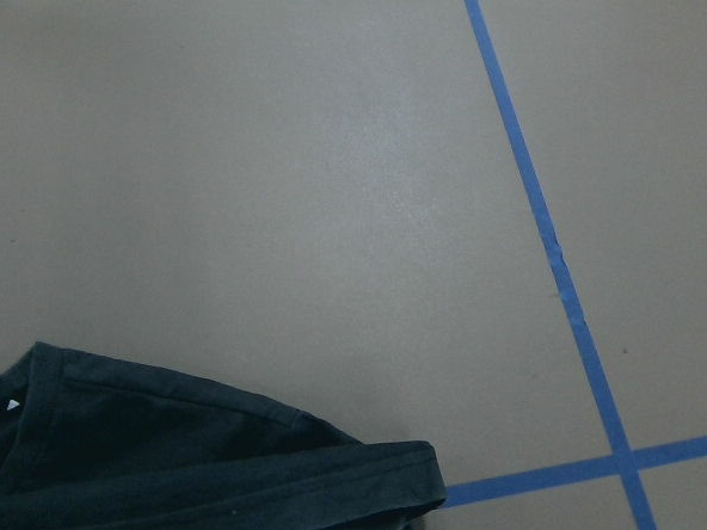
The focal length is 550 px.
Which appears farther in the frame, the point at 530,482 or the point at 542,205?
the point at 542,205

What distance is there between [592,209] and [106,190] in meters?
0.306

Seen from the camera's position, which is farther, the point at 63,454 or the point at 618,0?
the point at 618,0

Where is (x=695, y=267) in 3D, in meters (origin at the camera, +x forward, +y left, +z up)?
(0.336, -0.207, -0.002)

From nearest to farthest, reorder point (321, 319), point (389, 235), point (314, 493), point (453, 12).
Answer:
point (314, 493) → point (321, 319) → point (389, 235) → point (453, 12)

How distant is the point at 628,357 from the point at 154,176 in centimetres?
30.5

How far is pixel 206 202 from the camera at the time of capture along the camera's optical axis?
0.344 m

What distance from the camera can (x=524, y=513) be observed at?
283mm

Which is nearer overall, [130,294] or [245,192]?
[130,294]

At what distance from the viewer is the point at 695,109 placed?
1.250 ft

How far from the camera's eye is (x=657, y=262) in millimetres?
337

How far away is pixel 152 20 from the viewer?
0.399 m

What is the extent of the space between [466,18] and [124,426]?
35.6cm

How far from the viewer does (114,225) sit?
336 millimetres

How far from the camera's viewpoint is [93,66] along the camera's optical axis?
1.252 ft

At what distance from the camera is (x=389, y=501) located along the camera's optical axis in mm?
267

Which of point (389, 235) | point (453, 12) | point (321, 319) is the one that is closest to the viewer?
point (321, 319)

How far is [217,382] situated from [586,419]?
0.202 m

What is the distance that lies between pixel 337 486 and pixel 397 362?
0.075 m

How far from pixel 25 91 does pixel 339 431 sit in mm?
310

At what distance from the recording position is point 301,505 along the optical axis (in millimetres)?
267

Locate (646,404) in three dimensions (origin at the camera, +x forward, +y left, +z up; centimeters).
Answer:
(30.5, -16.1, -7.6)

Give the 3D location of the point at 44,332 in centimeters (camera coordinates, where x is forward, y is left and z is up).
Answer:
(31.2, 17.6, -3.8)
